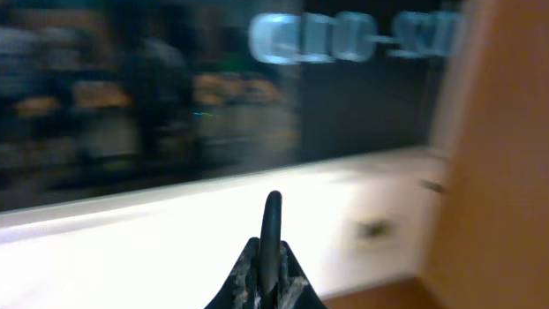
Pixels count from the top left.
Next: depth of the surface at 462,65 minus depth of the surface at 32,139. 143mm
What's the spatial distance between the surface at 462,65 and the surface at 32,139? 879mm
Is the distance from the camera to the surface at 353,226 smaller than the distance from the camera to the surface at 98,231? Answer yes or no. no
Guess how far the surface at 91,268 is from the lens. 552mm
